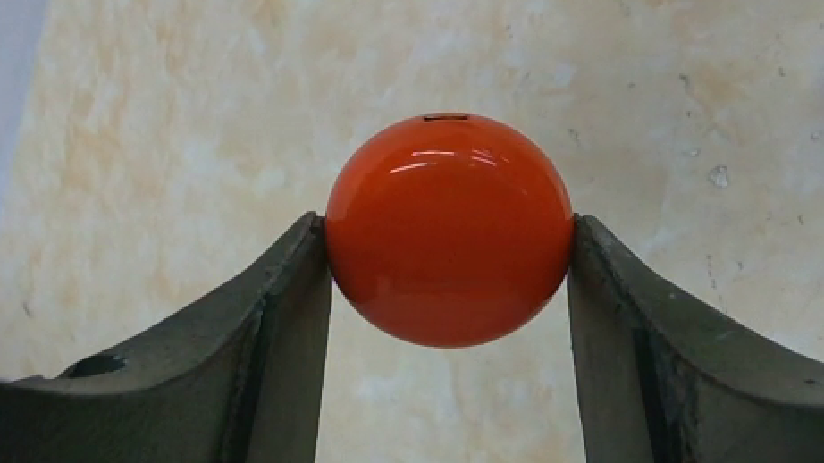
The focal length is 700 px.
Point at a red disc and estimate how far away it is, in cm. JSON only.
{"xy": [447, 211], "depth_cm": 12.5}
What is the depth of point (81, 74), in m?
0.53
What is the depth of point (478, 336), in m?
0.14
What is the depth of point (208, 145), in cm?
44.5
